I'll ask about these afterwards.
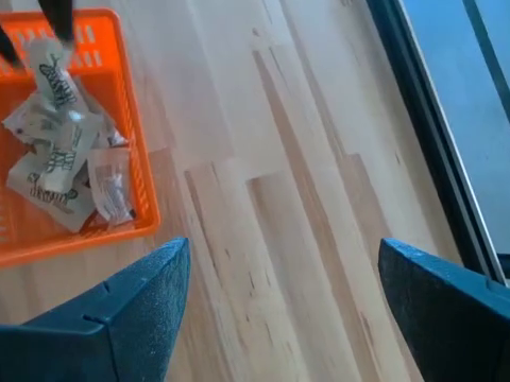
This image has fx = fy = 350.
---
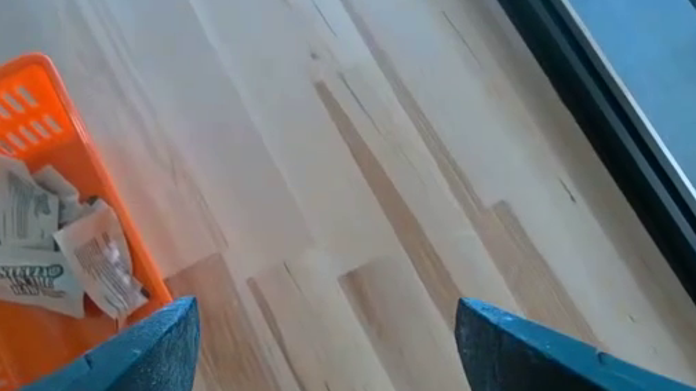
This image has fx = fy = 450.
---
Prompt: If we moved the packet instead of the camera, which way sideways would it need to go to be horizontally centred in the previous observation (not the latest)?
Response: Right.

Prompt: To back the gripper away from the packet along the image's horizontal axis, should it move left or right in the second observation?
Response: Right.

